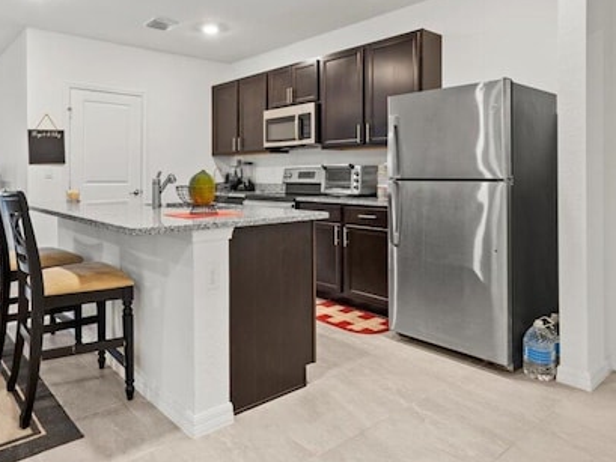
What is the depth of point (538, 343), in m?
2.631
